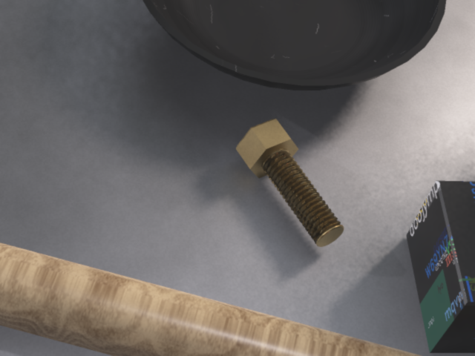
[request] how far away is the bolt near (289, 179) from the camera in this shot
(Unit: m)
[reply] The bolt near (289, 179) sits about 0.319m away.
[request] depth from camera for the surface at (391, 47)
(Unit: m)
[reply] It's 0.362m away.
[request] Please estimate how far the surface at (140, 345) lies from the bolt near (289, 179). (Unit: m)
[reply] About 0.086m, straight-line.
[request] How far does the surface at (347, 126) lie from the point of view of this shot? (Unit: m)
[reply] Approximately 0.355m.
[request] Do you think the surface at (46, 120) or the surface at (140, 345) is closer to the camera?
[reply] The nearer one is the surface at (140, 345).
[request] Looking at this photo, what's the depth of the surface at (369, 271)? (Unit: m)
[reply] It's 0.317m away.
